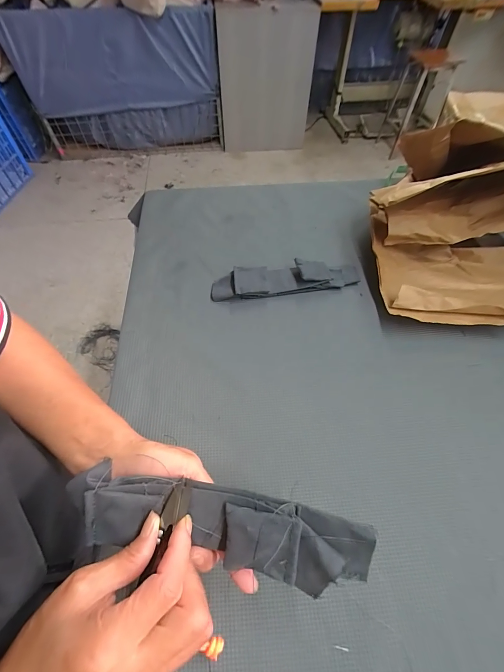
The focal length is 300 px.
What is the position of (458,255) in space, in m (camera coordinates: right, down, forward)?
(0.337, -0.131, 0.486)

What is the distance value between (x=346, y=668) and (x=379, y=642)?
1.33 inches

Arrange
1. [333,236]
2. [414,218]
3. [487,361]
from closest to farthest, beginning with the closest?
[487,361]
[414,218]
[333,236]

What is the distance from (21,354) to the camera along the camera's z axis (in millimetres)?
257

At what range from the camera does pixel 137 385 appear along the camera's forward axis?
14.41 inches

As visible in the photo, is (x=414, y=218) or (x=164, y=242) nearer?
(x=414, y=218)

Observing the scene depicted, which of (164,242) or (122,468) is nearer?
(122,468)

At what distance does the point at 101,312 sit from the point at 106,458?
4.822 feet

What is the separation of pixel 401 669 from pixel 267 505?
7.50 inches

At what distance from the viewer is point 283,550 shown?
19.1 cm

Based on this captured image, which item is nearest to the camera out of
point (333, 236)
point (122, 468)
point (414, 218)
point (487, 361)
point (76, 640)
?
point (76, 640)

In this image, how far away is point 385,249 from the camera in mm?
475

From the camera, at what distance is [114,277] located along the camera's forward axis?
1729 millimetres

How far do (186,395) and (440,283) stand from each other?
401 millimetres

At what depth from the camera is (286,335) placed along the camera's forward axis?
41.3cm

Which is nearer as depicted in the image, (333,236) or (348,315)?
(348,315)

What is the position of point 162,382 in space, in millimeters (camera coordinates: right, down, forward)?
(-112, 58, 372)

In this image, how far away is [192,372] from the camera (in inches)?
15.12

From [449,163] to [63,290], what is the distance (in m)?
1.881

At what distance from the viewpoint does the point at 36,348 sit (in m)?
0.270

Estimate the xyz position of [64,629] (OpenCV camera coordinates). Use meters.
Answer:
(-0.097, 0.152, 0.154)

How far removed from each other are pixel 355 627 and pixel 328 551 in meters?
0.134

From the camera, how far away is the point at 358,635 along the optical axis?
250mm
